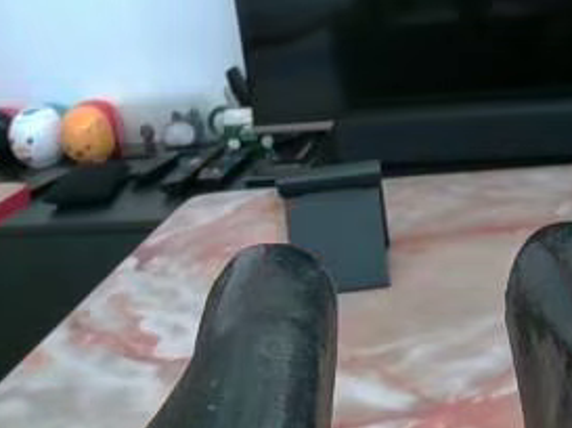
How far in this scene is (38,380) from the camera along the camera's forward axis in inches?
20.08

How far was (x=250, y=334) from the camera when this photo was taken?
8.0 centimetres

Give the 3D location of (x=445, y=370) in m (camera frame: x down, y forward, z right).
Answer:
(0.083, 0.441, 0.084)

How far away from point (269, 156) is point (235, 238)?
2.494 feet

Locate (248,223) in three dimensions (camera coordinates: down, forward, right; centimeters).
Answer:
(0.8, 71.9, -3.1)

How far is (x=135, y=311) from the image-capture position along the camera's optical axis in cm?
58.3

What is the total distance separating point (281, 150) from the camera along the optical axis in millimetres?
1453

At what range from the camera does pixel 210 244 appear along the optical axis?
68.8 centimetres

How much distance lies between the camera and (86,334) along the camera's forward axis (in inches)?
22.02

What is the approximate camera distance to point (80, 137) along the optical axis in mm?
1588

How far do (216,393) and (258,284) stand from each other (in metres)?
0.022

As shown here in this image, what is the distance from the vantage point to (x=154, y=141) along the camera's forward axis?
161.9 centimetres

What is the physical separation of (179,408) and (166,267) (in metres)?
0.586

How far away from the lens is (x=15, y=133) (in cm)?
162.8

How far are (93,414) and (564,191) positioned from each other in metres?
0.417

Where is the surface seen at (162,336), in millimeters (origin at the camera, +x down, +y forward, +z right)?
(77, 537, -77)

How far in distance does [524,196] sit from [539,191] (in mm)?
13
